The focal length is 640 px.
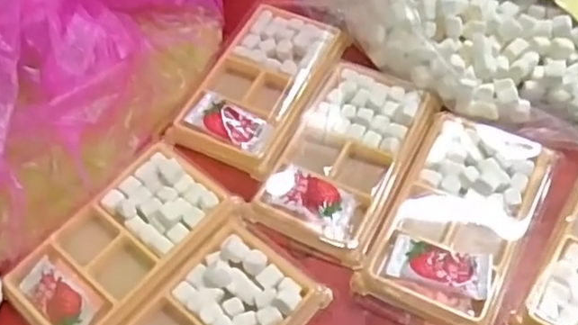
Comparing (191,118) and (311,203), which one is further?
(191,118)

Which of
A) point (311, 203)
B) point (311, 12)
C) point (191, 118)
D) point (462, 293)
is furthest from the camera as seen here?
point (311, 12)

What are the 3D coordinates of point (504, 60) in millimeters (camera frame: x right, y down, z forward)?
(146, -69, 433)

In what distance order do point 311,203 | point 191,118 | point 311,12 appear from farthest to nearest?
1. point 311,12
2. point 191,118
3. point 311,203

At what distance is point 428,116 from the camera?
1.401ft

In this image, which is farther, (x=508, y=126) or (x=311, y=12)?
(x=311, y=12)

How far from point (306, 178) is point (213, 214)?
0.204 ft

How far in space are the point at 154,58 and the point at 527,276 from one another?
282 millimetres

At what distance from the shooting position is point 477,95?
421 millimetres

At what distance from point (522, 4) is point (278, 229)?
24.6 cm

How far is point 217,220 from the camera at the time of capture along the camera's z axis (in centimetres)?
39.4

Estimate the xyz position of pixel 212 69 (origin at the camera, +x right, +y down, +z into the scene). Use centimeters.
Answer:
(-5.5, -6.7, 45.8)

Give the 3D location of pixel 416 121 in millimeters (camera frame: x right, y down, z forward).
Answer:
(84, -27, 419)

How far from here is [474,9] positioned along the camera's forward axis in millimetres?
443

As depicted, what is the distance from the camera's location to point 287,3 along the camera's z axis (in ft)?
1.654

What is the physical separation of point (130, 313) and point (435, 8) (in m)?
0.281

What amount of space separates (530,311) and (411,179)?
104 mm

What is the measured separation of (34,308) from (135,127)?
0.129 m

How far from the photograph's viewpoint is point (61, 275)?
1.240ft

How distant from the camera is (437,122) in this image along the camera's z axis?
16.64 inches

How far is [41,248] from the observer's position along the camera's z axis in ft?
1.272

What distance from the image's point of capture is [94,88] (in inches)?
16.05

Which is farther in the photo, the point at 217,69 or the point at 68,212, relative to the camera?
the point at 217,69
